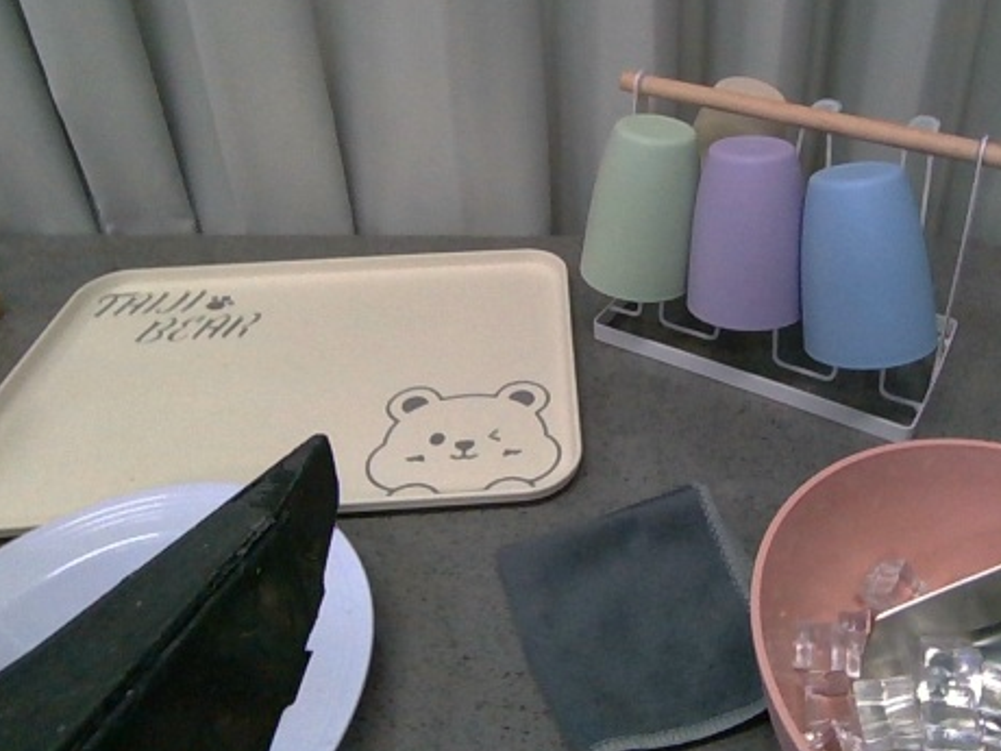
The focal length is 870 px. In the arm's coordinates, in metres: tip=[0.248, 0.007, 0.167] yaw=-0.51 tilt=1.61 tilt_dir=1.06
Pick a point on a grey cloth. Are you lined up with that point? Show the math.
Grey cloth: at (627, 610)
Spot straight below the gripper: below the image
Gap right in the image ≈ -0.006 m
Gap up in the image ≈ 0.218 m
Image right, in the arm's axes = (cos(yaw), sin(yaw)) = (cos(-0.51), sin(-0.51)) = (0.873, -0.488)
Image up, in the arm's axes = (-sin(yaw), cos(yaw)) = (0.488, 0.873)
Move = gap right × image right + gap up × image up = -0.006 × (0.873, -0.488) + 0.218 × (0.488, 0.873) = (0.101, 0.193) m
New position = tip + move = (0.248, 0.007) + (0.101, 0.193) = (0.349, 0.200) m
Distance to move = √(0.101² + 0.193²) = 0.218 m
Lined up (within 0.02 m)? 0.218 ≥ 0.02, so no
